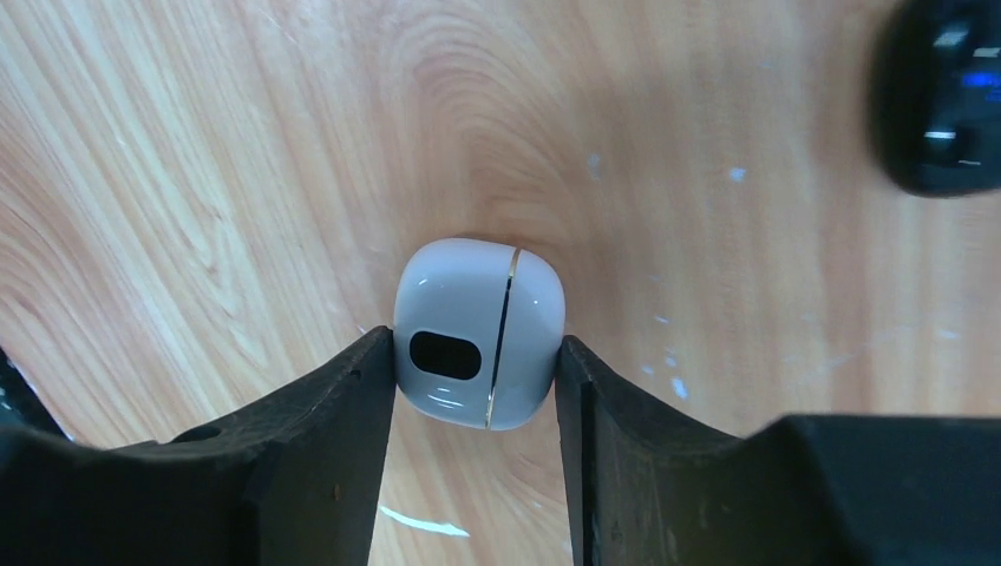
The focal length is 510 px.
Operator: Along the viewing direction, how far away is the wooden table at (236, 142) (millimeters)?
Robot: Around 139 mm.
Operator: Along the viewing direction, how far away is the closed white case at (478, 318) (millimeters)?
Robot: Around 127 mm.
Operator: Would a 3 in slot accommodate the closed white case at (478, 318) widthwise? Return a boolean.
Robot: True
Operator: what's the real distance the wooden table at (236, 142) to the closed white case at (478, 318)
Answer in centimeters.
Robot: Around 8.4 cm.
